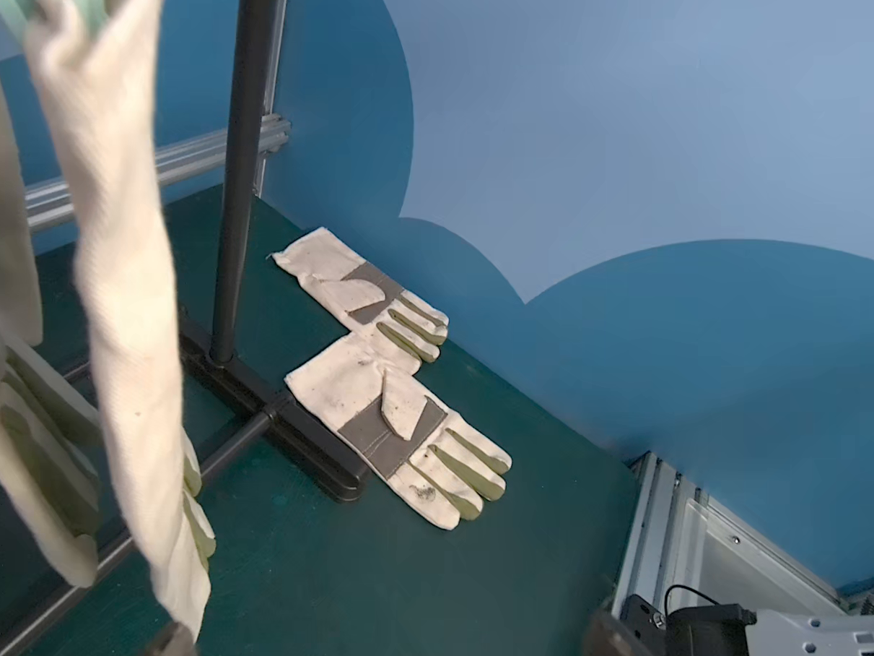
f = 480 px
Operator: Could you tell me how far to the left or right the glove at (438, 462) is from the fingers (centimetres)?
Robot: right: 5.5 cm
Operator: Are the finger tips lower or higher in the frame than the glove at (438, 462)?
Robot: lower
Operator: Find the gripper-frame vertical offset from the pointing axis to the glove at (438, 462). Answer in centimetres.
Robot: down: 25.5 cm
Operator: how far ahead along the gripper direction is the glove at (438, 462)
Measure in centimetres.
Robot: 36.0 cm
